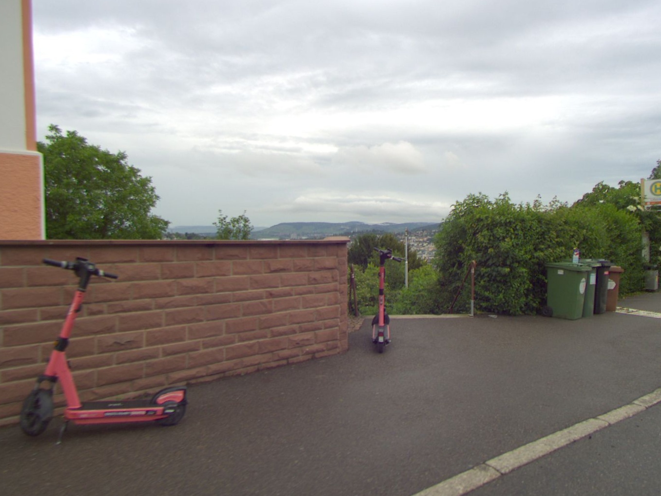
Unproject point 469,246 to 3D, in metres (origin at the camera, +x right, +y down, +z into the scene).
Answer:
(2.58, -0.03, 8.91)

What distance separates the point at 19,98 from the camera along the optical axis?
212 inches

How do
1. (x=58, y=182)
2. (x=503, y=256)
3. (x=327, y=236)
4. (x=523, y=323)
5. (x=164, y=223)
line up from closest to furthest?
(x=327, y=236), (x=523, y=323), (x=503, y=256), (x=58, y=182), (x=164, y=223)

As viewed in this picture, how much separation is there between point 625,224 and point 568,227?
4207 mm

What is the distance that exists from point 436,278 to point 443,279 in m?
2.17

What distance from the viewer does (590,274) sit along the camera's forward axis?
890 cm

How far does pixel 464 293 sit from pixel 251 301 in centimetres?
630

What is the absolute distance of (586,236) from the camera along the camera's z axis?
10.5 m

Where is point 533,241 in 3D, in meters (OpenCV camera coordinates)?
(3.73, -0.12, 8.84)

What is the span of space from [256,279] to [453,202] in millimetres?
7142

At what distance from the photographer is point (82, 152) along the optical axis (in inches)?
957

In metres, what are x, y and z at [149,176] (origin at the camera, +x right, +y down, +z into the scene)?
(-9.99, -3.80, 26.94)

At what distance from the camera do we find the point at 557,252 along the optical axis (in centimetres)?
897

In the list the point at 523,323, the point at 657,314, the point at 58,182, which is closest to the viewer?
the point at 523,323

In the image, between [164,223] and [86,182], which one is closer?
[86,182]

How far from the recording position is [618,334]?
7280 millimetres

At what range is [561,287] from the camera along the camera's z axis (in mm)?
8750

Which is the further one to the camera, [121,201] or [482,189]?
[121,201]

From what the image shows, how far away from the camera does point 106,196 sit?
2655 centimetres

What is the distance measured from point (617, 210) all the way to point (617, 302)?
3.12m

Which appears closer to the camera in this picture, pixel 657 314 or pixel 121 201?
pixel 657 314

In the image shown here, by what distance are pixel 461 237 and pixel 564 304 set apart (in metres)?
2.49

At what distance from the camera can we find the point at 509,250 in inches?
338
